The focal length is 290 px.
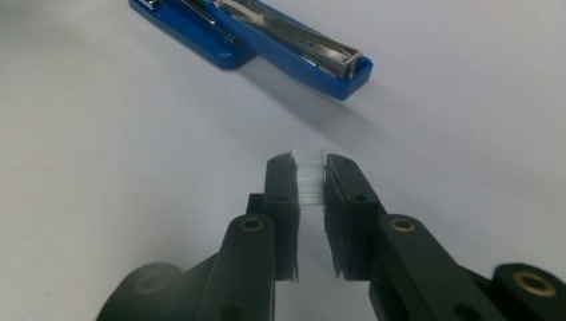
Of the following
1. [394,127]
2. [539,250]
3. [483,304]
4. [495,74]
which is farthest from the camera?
[495,74]

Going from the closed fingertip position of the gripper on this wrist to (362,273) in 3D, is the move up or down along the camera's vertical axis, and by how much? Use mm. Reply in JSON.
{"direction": "down", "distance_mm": 24}

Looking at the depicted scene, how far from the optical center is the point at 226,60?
0.618 feet

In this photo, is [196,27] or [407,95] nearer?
[407,95]

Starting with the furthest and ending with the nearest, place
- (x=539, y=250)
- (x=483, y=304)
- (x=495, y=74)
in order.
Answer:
(x=495, y=74) → (x=539, y=250) → (x=483, y=304)

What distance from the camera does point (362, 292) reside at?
121 millimetres

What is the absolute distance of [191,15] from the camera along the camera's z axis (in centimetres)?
20.2

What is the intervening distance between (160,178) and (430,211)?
13.6cm

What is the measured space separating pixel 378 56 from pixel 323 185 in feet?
0.452

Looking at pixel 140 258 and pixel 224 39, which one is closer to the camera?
pixel 140 258

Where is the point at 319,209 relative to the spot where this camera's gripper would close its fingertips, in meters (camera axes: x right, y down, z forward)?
(0.008, 0.016, 0.022)

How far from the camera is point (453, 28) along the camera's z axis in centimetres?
21.3

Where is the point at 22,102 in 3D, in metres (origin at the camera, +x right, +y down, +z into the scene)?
(-0.166, -0.037, 0.184)

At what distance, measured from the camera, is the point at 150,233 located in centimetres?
13.7

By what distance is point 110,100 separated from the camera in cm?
18.3

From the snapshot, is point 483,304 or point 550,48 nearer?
point 483,304

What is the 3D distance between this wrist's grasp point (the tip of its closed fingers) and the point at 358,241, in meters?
0.041

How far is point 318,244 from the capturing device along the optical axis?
132 millimetres

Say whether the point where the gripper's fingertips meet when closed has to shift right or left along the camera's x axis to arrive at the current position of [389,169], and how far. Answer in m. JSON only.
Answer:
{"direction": "right", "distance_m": 0.047}

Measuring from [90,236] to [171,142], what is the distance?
6.1 centimetres

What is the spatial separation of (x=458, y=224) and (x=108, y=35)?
0.857ft

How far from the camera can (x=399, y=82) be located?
18.5cm

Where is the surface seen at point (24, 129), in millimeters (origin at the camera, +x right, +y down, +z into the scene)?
(-154, -18, 172)

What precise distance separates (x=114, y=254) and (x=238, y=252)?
100mm

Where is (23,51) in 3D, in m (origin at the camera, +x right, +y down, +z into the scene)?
(-0.189, -0.079, 0.211)

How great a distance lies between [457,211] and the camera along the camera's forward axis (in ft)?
0.454

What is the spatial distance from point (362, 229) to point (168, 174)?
0.113 metres
